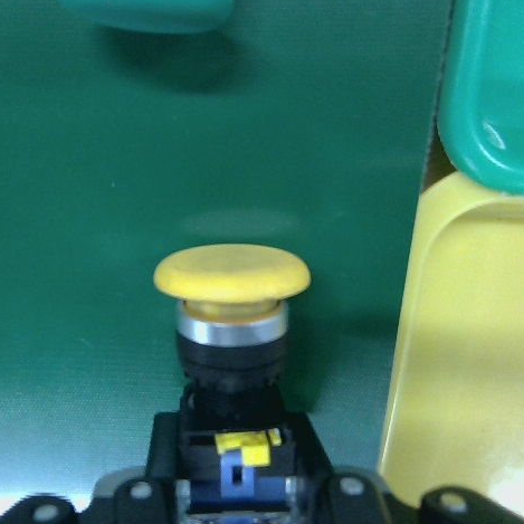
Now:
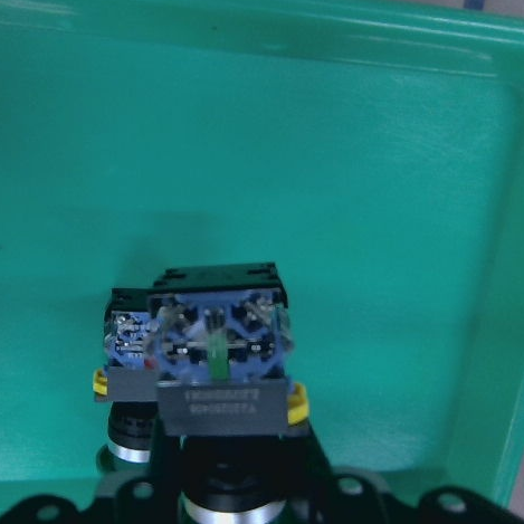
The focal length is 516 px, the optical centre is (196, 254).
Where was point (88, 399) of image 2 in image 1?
out of view
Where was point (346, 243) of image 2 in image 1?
out of view
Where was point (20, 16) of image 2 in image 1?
out of view
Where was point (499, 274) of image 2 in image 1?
out of view
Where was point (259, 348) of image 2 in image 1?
out of view
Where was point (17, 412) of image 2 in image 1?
out of view
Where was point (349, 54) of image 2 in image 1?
out of view
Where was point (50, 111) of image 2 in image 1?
out of view
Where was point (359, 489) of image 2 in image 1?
on the gripper
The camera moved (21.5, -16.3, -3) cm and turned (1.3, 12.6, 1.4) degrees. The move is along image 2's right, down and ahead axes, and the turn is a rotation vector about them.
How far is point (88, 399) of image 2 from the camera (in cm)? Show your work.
Match in image 1: out of view, so can't triangulate
Estimated depth ≈ 23.7 cm
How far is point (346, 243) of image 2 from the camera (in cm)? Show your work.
Match in image 1: out of view, so can't triangulate
Estimated depth ≈ 23.2 cm
